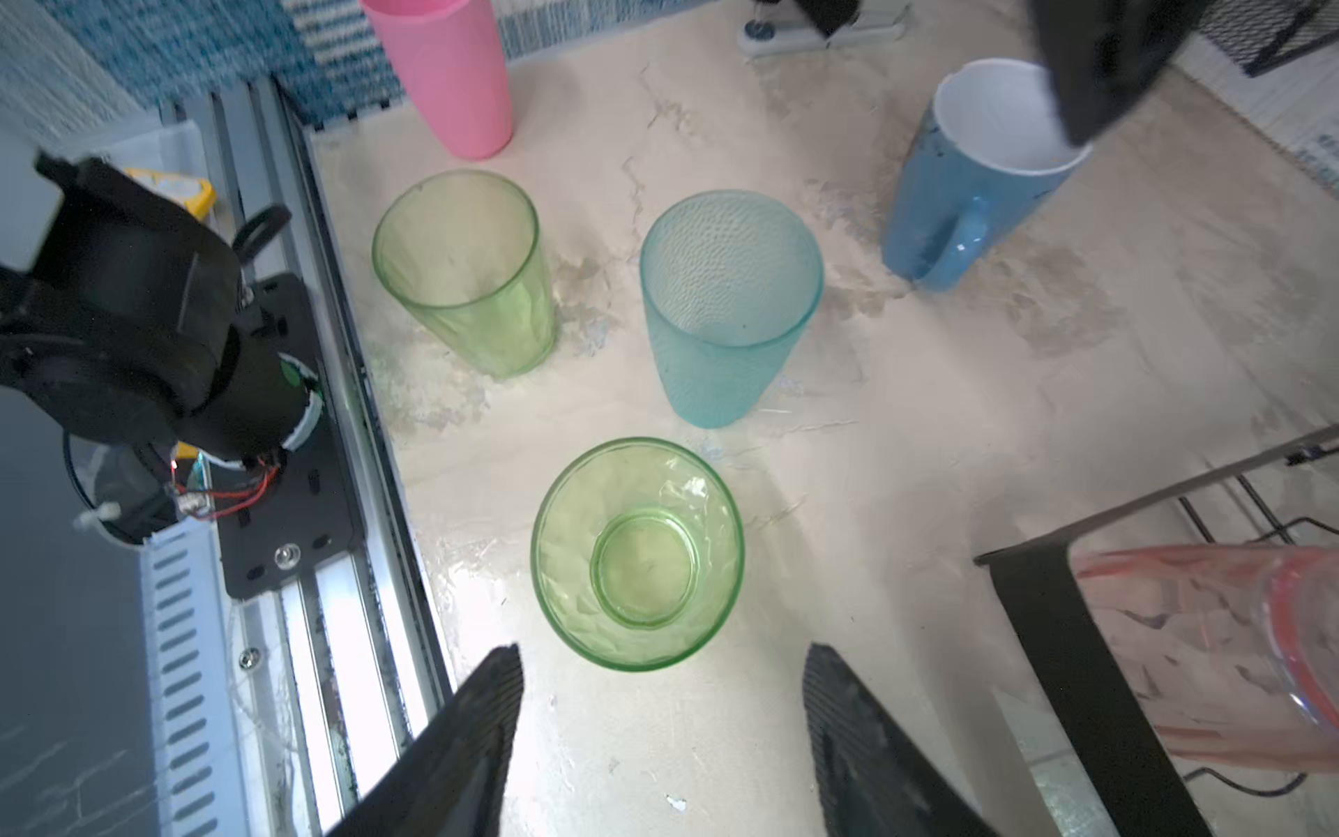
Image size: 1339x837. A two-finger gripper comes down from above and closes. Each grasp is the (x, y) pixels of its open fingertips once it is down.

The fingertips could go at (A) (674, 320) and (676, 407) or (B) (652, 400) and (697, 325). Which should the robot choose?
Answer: B

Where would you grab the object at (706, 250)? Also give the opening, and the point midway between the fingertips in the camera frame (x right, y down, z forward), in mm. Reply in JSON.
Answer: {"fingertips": [[637, 301], [808, 335]], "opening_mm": 90, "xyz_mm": [32, -47, 245]}

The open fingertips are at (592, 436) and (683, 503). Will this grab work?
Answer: No

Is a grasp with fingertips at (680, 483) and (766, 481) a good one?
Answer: No

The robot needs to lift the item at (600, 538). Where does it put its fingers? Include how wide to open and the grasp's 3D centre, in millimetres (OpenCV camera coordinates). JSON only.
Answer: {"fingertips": [[539, 623], [746, 606]], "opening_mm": 90, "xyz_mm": [-8, 81, 204]}

